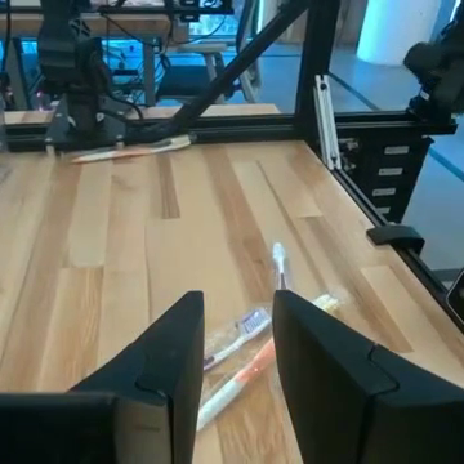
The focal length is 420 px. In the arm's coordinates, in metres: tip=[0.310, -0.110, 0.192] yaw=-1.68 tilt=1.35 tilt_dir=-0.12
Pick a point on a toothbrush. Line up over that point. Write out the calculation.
Toothbrush: pixel (257, 321)
Where the gripper would land: below the image
Gap right in the image ≈ 0.037 m
Gap up in the image ≈ 0.189 m
Image right, in the arm's axes = (cos(yaw), sin(yaw)) = (cos(-1.68), sin(-1.68)) = (-0.109, -0.994)
Image up, in the arm's axes = (-sin(yaw), cos(yaw)) = (0.994, -0.109)
Move = gap right × image right + gap up × image up = 0.037 × (-0.109, -0.994) + 0.189 × (0.994, -0.109) = (0.184, -0.057) m
Target = tip + move = (0.310, -0.110) + (0.184, -0.057) = (0.494, -0.167) m
Length of the move = √(0.184² + (-0.057)²) = 0.193 m
Lined up before moving (within 0.02 m)? 0.193 ≥ 0.02, so no
